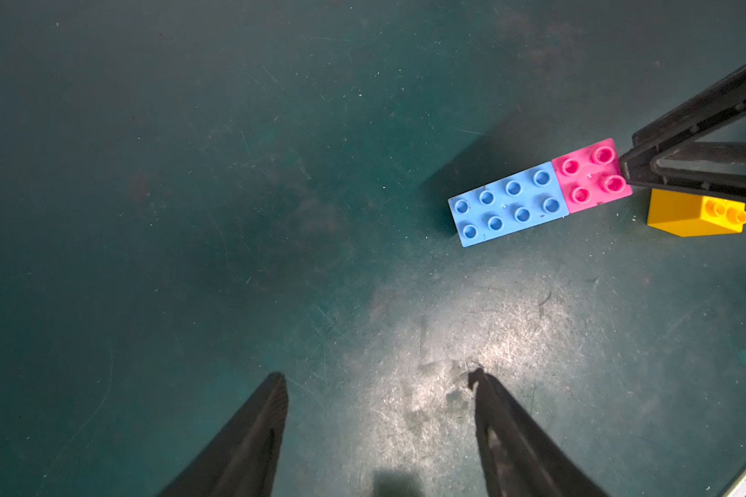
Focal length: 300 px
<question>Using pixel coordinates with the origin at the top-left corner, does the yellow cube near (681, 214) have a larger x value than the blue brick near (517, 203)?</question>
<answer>yes</answer>
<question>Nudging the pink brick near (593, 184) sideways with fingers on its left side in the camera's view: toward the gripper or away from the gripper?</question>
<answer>away from the gripper</answer>
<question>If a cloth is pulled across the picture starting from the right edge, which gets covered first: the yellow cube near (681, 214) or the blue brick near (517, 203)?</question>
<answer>the yellow cube</answer>
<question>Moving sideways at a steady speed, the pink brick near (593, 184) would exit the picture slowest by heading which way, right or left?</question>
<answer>left</answer>
